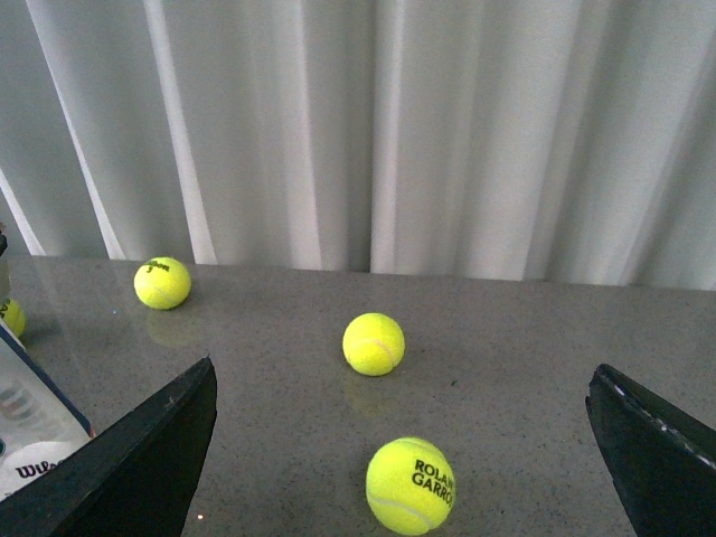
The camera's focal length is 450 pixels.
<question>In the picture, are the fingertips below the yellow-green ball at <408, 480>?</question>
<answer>No.</answer>
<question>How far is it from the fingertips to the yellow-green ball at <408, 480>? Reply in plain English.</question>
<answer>Distance from the claw tips to the yellow-green ball at <408, 480> is estimated at 25.0 centimetres.</answer>
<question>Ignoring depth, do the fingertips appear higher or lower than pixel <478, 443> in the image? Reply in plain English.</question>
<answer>In the image, the fingertips appear higher than pixel <478, 443>.</answer>
